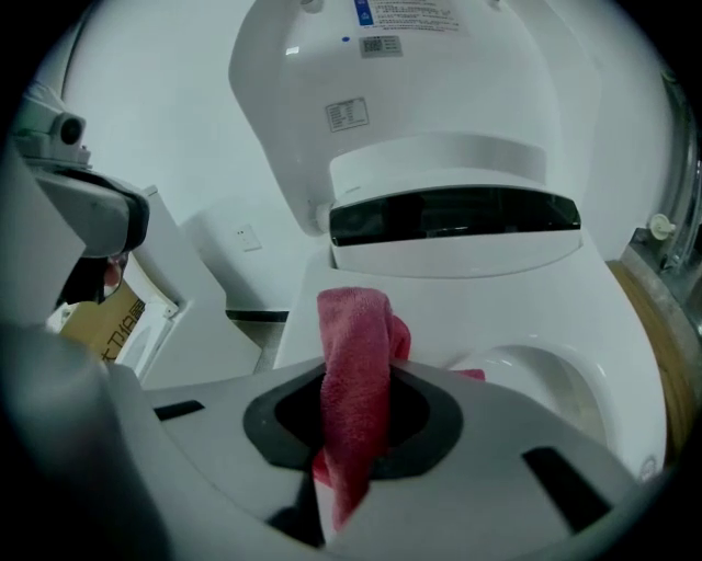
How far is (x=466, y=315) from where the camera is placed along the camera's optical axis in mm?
123

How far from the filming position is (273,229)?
426 mm

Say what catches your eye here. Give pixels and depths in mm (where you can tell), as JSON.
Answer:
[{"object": "lid", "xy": [439, 99]}, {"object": "cloth", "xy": [357, 373]}, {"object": "seat", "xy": [483, 311], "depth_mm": 120}]

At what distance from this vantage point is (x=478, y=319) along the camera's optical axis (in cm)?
11.9

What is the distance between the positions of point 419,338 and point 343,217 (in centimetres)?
12.8

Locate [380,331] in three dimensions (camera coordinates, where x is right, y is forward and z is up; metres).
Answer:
(0.012, 0.076, -0.026)

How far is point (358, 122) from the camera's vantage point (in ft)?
0.497

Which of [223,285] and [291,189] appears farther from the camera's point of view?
[223,285]

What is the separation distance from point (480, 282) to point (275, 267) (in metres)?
0.554

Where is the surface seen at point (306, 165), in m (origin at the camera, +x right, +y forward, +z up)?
(-0.060, 0.178, 0.136)

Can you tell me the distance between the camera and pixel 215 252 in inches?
20.28

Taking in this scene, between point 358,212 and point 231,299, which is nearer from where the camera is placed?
point 358,212

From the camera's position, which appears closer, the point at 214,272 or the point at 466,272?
the point at 466,272

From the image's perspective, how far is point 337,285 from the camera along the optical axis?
152 millimetres

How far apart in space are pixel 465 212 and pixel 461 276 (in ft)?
0.187

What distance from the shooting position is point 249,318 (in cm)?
78.7

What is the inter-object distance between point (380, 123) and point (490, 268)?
0.643ft

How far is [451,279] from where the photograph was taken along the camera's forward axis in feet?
0.441
